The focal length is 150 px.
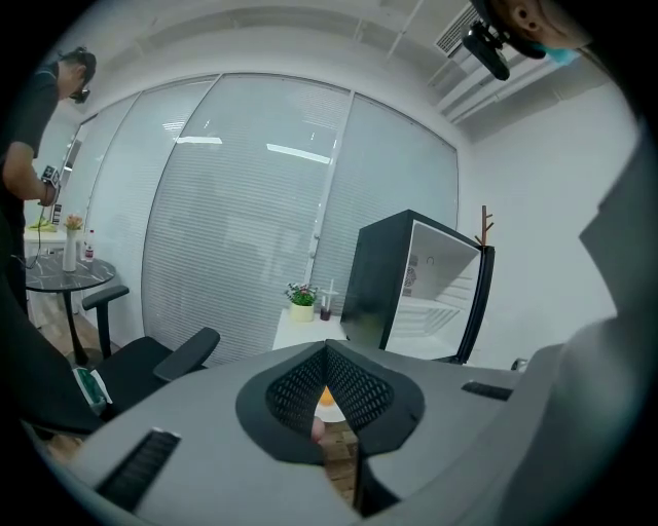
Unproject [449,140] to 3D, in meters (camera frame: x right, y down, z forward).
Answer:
(1.148, -1.159, 1.002)

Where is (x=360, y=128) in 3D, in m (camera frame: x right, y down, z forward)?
(0.220, -0.917, 0.853)

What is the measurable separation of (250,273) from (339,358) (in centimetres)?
82.4

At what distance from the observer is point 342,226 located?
33.94 inches

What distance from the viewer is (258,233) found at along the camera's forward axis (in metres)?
0.79

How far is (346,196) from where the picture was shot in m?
0.86

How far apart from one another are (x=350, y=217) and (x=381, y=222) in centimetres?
38.2

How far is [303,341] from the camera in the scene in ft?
1.73

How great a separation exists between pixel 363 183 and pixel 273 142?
1.966ft

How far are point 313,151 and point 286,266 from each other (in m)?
0.70

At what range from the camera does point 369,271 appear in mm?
532

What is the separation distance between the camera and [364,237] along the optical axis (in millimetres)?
636

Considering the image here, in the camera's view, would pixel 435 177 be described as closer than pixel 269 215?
No

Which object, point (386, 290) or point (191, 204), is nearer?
point (386, 290)

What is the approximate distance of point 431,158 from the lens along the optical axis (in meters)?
0.97

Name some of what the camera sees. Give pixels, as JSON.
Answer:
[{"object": "orange food", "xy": [325, 396]}]

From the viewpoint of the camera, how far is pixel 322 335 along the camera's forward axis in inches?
23.78
